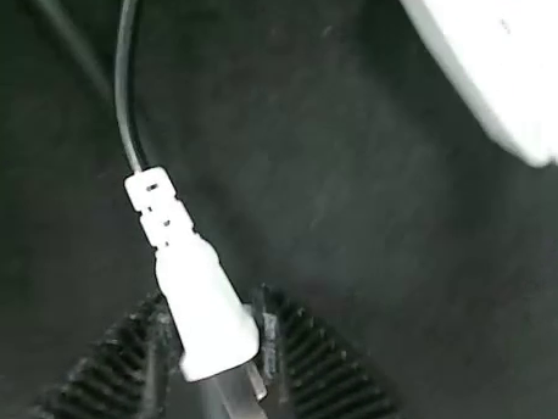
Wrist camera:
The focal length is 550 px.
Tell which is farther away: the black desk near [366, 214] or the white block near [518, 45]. The black desk lies farther out.
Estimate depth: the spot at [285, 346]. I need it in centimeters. About 10.9cm from the camera.
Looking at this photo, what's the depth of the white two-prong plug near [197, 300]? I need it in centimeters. 11.5cm or so.
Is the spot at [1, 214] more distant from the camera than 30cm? no
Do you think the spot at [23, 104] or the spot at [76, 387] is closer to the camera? That would be the spot at [76, 387].
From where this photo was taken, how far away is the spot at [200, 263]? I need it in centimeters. 11.6cm or so.
